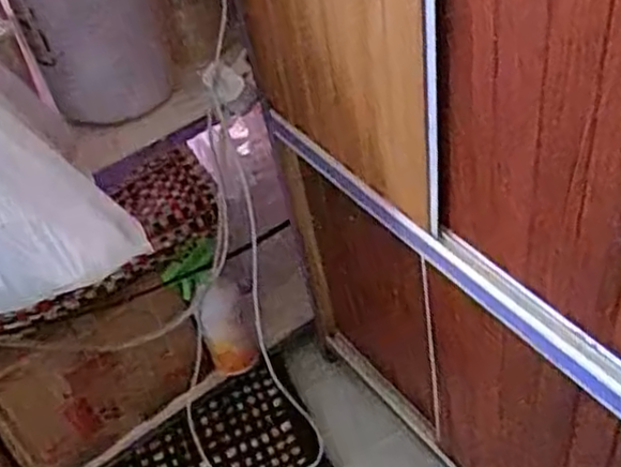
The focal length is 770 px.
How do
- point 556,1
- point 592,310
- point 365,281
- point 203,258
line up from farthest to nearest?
1. point 365,281
2. point 203,258
3. point 592,310
4. point 556,1

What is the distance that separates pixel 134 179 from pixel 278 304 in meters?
0.275

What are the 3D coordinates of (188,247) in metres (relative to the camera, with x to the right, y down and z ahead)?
(-0.148, 0.018, 0.959)

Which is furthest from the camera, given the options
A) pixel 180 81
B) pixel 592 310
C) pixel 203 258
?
pixel 203 258

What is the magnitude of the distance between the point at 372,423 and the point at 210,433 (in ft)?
0.751

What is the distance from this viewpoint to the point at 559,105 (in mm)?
489

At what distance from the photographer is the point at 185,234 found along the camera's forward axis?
964 millimetres

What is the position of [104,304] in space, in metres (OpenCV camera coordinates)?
(-0.242, 0.084, 0.932)

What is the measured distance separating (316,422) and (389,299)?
0.198 meters

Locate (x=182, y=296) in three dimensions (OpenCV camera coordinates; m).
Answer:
(-0.156, 0.077, 0.960)

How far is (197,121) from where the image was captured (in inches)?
33.45

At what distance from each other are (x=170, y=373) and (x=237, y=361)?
9.3 cm

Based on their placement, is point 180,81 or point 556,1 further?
point 180,81

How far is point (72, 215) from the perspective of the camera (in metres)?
0.571

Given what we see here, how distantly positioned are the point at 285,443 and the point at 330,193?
0.354 m

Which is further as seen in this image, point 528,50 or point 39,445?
point 39,445

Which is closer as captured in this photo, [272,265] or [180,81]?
[180,81]

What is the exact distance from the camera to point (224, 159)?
102.9cm

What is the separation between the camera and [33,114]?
755 mm

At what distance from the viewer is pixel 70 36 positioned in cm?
90.5

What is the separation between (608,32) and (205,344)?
29.06 inches

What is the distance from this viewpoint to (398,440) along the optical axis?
102.4 cm

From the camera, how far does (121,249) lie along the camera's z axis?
1.928 feet
